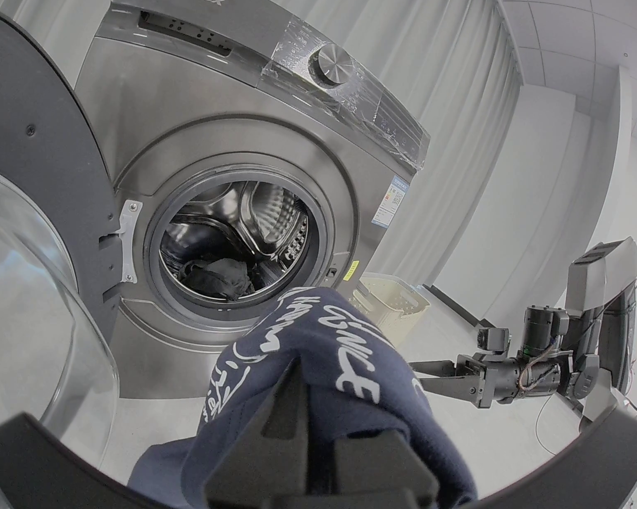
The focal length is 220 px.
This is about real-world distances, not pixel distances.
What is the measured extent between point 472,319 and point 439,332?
2.937 feet

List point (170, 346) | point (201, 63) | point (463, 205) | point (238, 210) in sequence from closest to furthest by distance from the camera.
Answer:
point (201, 63)
point (170, 346)
point (238, 210)
point (463, 205)

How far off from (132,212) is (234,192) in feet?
1.121

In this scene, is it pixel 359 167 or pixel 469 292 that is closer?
pixel 359 167

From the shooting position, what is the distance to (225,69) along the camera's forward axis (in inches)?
7.19

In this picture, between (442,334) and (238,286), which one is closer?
(238,286)

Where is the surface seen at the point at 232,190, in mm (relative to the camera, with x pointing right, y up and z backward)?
(-230, 170, -534)

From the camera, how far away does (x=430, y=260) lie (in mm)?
2091

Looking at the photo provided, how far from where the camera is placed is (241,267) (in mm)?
497

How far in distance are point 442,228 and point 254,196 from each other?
1.847 meters

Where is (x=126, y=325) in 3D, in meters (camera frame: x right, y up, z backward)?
(-0.330, -0.128, -0.282)

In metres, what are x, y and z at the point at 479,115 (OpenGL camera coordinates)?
(1.321, 1.111, -1.284)

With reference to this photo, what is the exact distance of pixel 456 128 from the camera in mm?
1226

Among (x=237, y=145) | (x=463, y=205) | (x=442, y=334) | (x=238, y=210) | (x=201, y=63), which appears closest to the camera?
(x=201, y=63)

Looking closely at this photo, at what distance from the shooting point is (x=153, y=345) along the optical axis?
329mm

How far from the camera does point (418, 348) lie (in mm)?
1207

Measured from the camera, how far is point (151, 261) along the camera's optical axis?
0.264 meters

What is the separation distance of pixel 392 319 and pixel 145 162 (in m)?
0.806

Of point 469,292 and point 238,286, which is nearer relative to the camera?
point 238,286

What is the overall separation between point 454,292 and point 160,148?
2707mm

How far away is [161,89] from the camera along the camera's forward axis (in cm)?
16.3

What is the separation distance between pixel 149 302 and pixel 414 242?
1770 mm

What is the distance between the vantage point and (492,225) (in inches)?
74.82
